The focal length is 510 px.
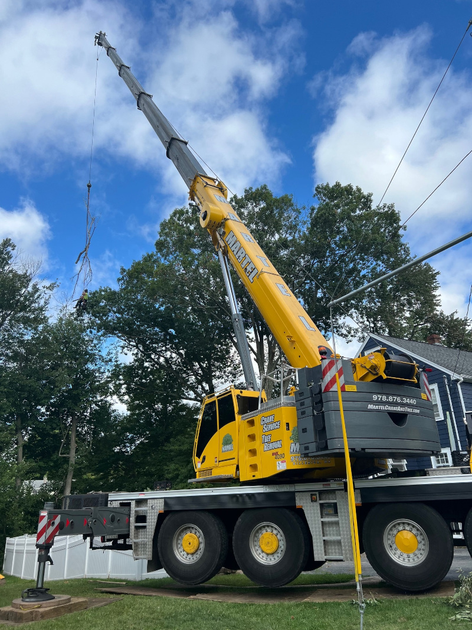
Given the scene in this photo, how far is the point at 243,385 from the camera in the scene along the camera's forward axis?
11172 millimetres

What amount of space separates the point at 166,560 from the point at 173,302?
62.7 feet

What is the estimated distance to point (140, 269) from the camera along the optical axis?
2884 cm

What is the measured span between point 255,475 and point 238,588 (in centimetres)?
278

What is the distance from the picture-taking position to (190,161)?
1481cm

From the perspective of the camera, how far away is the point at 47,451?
1267 inches

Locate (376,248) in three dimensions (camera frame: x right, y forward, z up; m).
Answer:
(7.52, 27.42, 3.56)

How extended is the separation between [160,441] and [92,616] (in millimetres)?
24487

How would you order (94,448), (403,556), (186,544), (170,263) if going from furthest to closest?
(94,448) → (170,263) → (186,544) → (403,556)

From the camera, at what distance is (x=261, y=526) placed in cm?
920

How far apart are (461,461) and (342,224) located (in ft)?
65.5

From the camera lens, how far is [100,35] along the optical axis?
22.1 meters

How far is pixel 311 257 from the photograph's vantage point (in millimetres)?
27703

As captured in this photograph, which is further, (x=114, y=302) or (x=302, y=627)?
(x=114, y=302)

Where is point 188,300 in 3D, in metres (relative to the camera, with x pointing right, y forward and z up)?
(-2.59, 27.97, 0.77)

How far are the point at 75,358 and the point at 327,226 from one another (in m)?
17.9

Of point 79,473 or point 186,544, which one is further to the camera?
point 79,473

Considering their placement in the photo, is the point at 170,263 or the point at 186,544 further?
the point at 170,263

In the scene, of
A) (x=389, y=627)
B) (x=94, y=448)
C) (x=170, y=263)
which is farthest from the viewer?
(x=94, y=448)

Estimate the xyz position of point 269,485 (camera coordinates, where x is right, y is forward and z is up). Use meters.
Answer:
(0.60, 9.25, -3.08)

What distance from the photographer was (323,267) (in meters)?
27.8

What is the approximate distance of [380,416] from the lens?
7969 millimetres

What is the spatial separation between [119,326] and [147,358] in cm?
280
